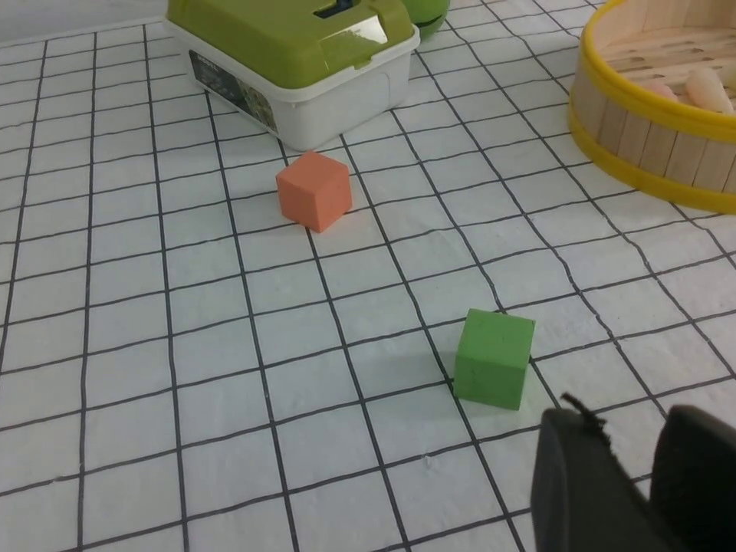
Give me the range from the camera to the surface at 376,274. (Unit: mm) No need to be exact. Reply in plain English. The estimated depth of the surface at 376,274 from the camera is 434mm.
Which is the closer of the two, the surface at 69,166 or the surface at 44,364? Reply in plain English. Between the surface at 69,166 and the surface at 44,364, the lens is nearest to the surface at 44,364.
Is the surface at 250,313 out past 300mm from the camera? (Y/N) Y
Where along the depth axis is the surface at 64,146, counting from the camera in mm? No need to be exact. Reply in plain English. The depth of the surface at 64,146 is 564mm.
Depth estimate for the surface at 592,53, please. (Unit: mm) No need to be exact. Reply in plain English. Looking through the camera, the surface at 592,53 is about 491mm away.
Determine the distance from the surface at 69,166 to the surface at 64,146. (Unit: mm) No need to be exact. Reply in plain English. Taking depth into account, the surface at 69,166 and the surface at 64,146 are 33mm apart.
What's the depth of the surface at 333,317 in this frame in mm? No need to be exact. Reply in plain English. Seen from the camera, the surface at 333,317 lies at a depth of 409mm.
